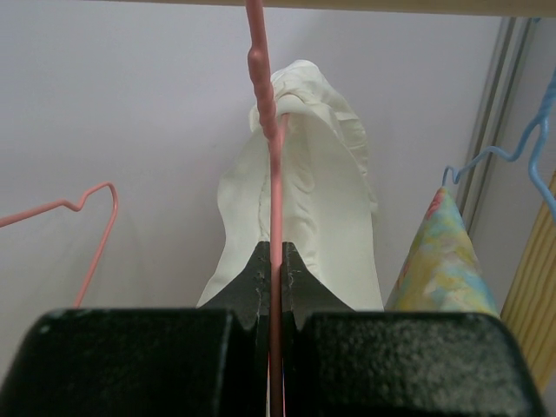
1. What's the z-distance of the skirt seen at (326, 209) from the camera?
205 mm
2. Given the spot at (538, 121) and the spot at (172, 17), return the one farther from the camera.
The spot at (538, 121)
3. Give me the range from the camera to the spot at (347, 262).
203 mm
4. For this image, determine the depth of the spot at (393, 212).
566 mm
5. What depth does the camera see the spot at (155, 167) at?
382 mm
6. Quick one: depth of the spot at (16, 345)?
402 mm
